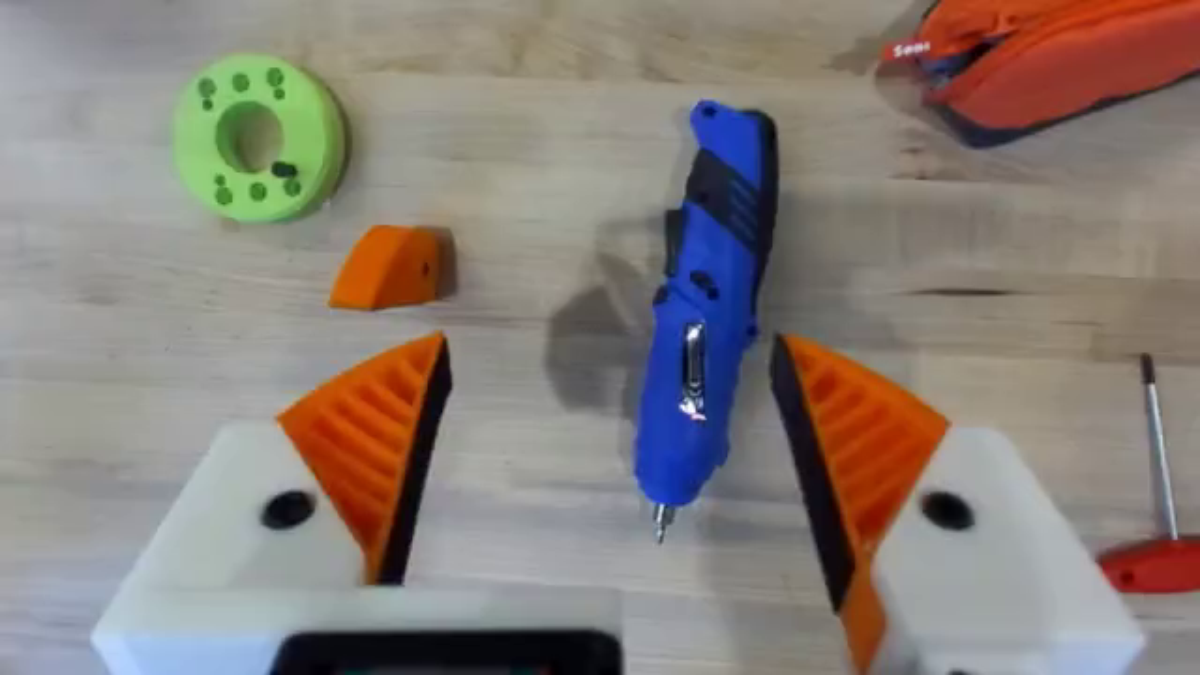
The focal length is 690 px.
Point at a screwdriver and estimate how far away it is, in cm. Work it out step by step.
Location: (704, 319)
Edge pixels: (652, 315), (756, 331)
Size in pixels = sqrt((756 - 652)^2 + (331 - 315)^2) = 105 px
Actual size ≈ 5.3 cm
Distance from the camera = focal length * actual size / size in pixels = 690 * 5.3 / 105 = 34.8 cm
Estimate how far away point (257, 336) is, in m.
0.392
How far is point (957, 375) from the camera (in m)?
0.372
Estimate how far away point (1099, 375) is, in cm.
36.7
